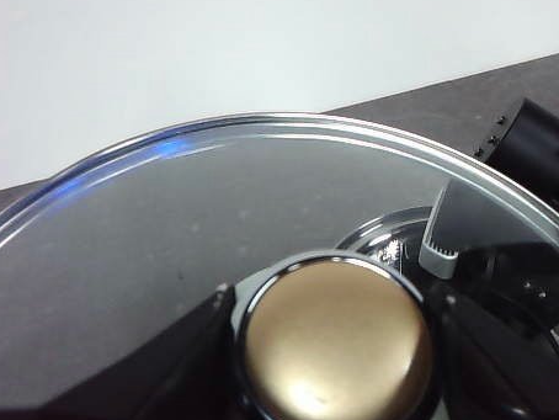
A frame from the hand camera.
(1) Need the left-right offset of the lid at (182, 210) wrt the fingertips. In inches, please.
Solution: Left: 2.2 in
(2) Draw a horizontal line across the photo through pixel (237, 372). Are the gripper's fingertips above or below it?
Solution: Above
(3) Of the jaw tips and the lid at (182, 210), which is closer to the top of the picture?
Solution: The lid at (182, 210)
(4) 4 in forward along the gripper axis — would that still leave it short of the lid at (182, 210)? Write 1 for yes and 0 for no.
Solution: 0
